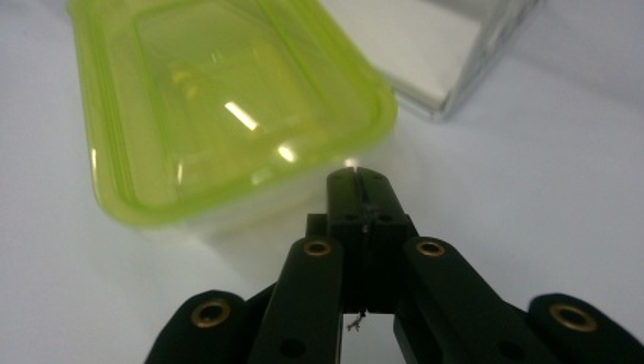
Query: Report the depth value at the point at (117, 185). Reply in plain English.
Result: The point at (117, 185) sits 16.3 cm from the camera.
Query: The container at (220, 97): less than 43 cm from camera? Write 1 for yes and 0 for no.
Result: 1
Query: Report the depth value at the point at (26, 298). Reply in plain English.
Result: The camera is separated from the point at (26, 298) by 13.8 cm.
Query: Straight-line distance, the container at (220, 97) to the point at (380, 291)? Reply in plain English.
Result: The distance from the container at (220, 97) to the point at (380, 291) is 15.0 cm.
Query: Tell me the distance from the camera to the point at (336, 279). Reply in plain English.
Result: The estimated depth of the point at (336, 279) from the camera is 6.3 cm.
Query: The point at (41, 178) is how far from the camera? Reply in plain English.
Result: The distance between the camera and the point at (41, 178) comes out to 16.9 cm.
